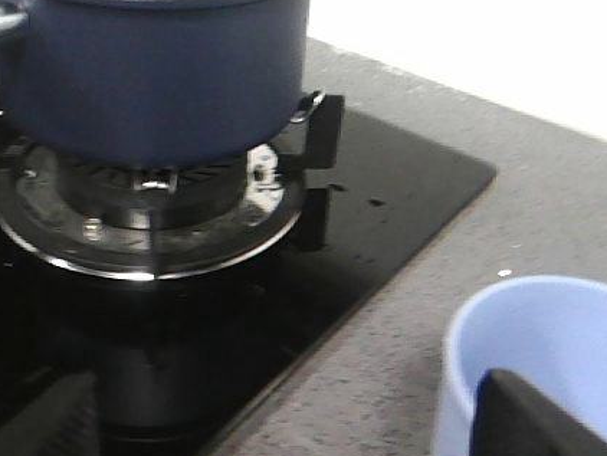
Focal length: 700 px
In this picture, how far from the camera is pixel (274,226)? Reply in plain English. Relative to the camera, pixel (274,226) sits at a depth of 38.6 cm.
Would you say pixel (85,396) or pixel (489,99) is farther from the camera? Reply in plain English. When pixel (85,396) and pixel (489,99) are compared by camera distance, the farther is pixel (489,99).
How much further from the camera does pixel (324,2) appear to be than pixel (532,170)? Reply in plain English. The additional distance from the camera to pixel (324,2), beyond pixel (532,170), is 12.9 cm.
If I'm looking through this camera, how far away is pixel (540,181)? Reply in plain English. The scene depth at pixel (540,181) is 46.8 cm.
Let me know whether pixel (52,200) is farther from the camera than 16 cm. yes
